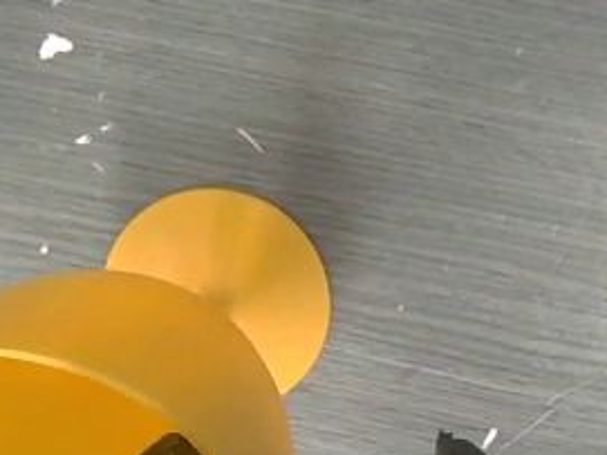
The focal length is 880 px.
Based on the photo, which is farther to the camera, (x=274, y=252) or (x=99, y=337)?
(x=274, y=252)

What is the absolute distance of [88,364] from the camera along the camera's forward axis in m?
0.133

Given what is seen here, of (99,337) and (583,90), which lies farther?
(583,90)

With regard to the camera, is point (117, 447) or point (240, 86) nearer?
point (117, 447)

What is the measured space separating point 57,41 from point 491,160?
0.136 meters

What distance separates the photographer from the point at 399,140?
272 mm

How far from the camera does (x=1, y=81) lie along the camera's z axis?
0.282 meters

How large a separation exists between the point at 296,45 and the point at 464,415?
0.129m

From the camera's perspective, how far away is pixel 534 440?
285mm

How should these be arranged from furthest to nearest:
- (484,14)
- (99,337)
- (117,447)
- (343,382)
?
(343,382), (484,14), (117,447), (99,337)

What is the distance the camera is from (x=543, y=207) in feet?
0.890

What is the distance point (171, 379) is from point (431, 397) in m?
0.160

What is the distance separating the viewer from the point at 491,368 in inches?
11.11

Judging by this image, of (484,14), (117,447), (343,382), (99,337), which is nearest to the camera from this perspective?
(99,337)

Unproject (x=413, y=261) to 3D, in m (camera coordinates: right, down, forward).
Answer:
(0.035, 0.011, 0.279)

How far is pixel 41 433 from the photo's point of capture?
180mm

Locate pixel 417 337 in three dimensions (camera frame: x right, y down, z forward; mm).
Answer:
(37, 36, 283)

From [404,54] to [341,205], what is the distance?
0.158 feet

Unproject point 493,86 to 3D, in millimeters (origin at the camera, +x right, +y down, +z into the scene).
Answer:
(56, -41, 267)

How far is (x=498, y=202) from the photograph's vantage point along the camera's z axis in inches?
10.72

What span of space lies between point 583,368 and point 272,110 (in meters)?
0.128

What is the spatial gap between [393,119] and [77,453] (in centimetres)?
14.1

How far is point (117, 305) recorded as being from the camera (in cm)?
16.5
